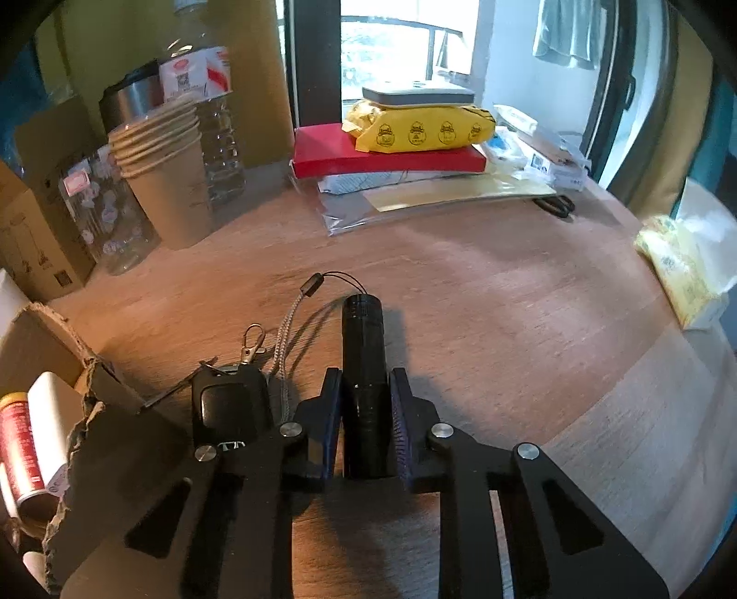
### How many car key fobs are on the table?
One

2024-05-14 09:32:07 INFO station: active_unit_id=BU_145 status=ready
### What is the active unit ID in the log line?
BU_145

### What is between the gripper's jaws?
A black cylindrical flashlight

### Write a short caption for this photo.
Robot gripper at work on a cluttered wooden table

### What's the camera's distance to the point at (389, 396)? Report lengths in centimeters. Number only.
11.1

### Distance to the spot at pixel (484, 323) exceeds distance to the black car key fob at pixel (228, 406) by how much? Report lengths in centimeters. Number only.
5.1

